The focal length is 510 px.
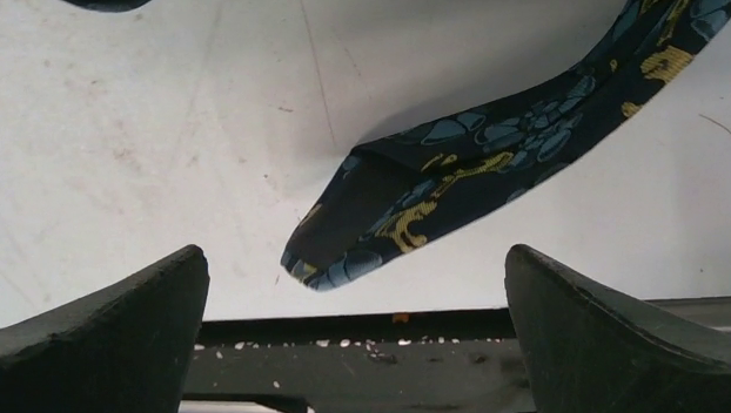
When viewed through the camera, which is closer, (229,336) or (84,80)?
(84,80)

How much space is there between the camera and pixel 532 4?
181mm

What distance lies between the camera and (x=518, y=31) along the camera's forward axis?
0.186 metres

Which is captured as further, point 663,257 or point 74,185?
point 74,185

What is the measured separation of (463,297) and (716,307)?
0.351 feet

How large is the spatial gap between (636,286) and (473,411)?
109mm

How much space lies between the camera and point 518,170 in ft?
0.475

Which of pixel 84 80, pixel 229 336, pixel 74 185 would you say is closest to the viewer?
pixel 84 80

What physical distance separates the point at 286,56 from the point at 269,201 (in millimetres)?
71

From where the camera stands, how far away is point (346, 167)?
0.220 m

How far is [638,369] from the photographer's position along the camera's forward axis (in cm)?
8.0

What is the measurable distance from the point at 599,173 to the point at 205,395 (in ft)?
0.887

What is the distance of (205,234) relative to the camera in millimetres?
266

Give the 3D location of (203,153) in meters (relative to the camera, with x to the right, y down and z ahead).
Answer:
(-0.078, -0.026, 0.243)

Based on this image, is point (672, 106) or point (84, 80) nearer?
point (672, 106)

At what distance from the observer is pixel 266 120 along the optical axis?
0.745 ft

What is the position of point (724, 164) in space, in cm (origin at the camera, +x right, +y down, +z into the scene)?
(13.6, -1.6, 19.2)

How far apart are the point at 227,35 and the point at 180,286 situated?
0.126m

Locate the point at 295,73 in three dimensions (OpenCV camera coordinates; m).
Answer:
(-0.030, -0.057, 0.213)

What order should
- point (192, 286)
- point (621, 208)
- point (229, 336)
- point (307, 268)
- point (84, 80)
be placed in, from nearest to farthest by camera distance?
point (192, 286)
point (307, 268)
point (621, 208)
point (84, 80)
point (229, 336)

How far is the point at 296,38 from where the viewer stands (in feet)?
0.677

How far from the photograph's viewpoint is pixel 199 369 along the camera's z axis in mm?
314

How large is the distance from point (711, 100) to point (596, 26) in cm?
5.0
